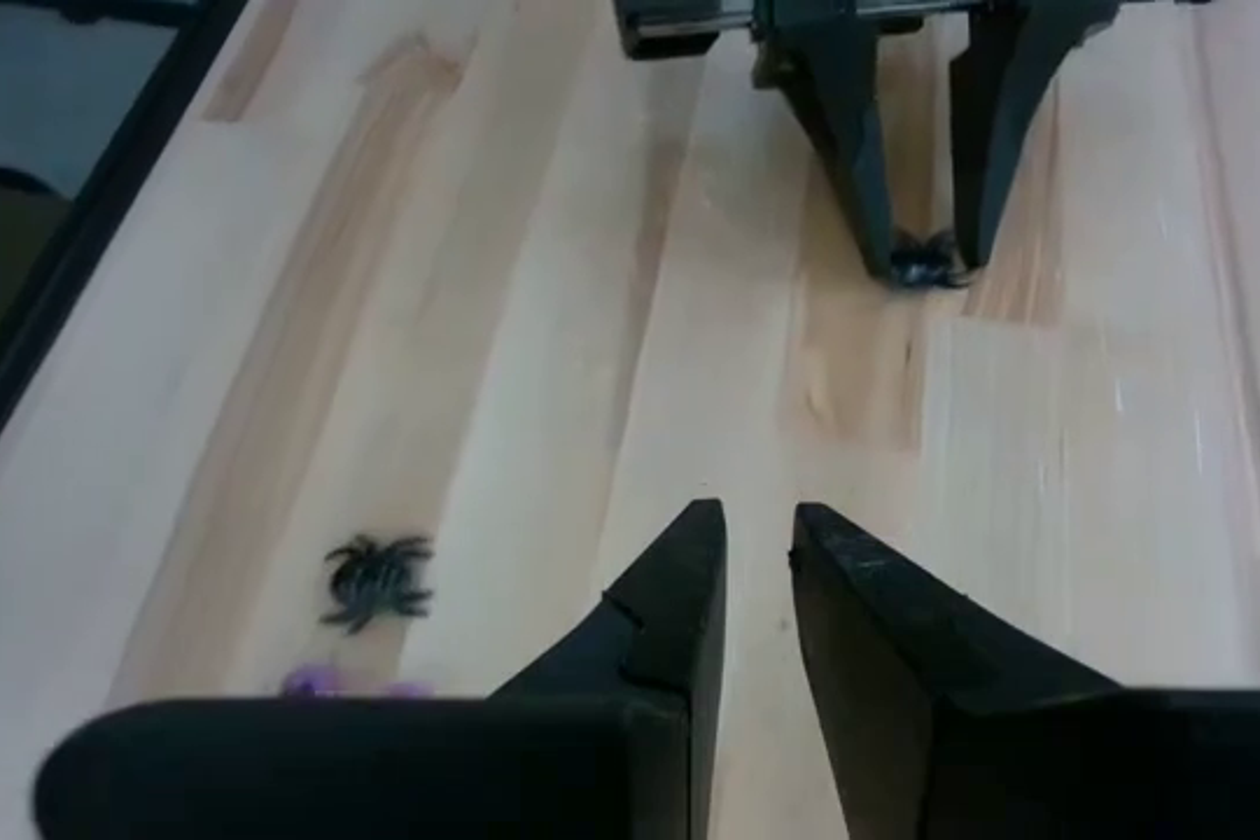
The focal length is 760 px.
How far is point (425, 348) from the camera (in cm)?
23.7
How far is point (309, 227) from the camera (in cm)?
25.6
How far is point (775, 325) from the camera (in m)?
0.239
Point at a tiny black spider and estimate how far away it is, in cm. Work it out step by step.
Pixel: (372, 584)
Endpoints: (329, 583), (413, 586)
Apparent size = √((413 - 329)² + (586 - 583)²) = 84 px
Actual size ≈ 2.3 cm
Depth = focal length · actual size / apparent size = 760 · 2.3 / 84 = 20.8 cm
